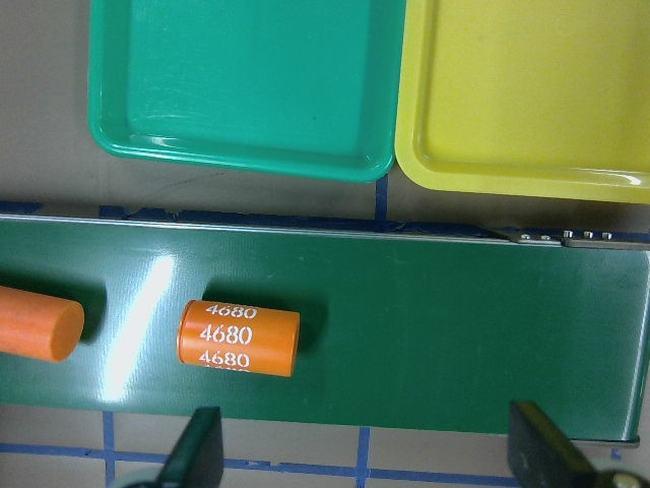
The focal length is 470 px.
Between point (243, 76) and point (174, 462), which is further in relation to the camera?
point (243, 76)

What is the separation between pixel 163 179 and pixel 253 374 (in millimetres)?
185

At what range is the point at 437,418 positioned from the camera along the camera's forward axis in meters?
0.36

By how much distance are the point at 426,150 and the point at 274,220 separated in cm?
14.1

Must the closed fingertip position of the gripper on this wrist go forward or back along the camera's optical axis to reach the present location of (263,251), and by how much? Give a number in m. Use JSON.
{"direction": "forward", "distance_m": 0.184}

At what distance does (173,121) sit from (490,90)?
26.4 cm

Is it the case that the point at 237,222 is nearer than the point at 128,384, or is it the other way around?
the point at 128,384

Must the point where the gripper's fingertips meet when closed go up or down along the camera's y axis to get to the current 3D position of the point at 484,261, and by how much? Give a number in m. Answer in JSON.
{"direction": "up", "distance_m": 0.045}

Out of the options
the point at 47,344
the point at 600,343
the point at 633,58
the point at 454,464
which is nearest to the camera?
the point at 47,344

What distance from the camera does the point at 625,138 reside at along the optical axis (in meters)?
0.39

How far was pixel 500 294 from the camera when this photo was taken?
0.34 m

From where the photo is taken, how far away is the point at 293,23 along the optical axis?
382 millimetres

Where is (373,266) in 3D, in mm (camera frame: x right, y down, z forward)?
(33, 16, 342)

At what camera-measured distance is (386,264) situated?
0.34 meters

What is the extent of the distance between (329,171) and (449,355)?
0.553 feet

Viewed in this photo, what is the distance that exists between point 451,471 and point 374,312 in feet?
0.69

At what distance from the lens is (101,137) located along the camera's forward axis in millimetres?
379

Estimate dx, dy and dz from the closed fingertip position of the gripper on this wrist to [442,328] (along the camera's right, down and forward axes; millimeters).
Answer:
(73, 5, 187)

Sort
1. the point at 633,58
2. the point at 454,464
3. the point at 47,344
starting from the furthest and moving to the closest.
the point at 454,464
the point at 633,58
the point at 47,344

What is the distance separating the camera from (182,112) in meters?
0.40

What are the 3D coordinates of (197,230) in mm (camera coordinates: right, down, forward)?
(-94, -10, 344)

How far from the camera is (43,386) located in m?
0.37

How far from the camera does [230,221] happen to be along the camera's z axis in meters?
0.41

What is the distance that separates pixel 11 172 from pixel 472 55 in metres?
0.41

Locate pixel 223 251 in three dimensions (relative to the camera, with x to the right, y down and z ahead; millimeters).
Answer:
(-75, 5, 346)

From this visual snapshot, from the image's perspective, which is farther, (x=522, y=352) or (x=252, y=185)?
(x=252, y=185)

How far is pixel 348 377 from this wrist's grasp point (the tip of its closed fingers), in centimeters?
20.1
